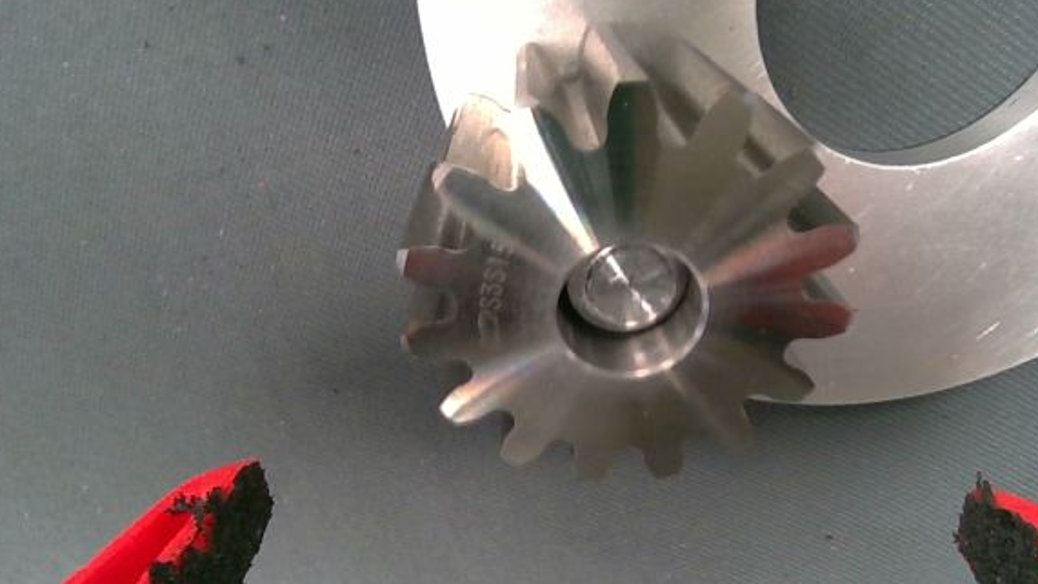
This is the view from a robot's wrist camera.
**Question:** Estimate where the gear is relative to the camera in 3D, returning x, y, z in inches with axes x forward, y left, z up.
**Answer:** 3.0, -0.3, 0.4

